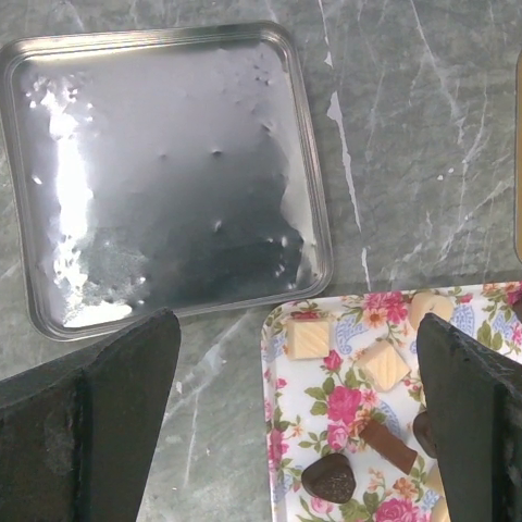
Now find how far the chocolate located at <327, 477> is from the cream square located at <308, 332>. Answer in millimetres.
96 millimetres

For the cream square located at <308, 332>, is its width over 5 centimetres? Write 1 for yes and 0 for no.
0

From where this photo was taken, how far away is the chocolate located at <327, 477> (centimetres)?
30.3 centimetres

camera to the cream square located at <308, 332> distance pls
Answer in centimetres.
30.1 centimetres

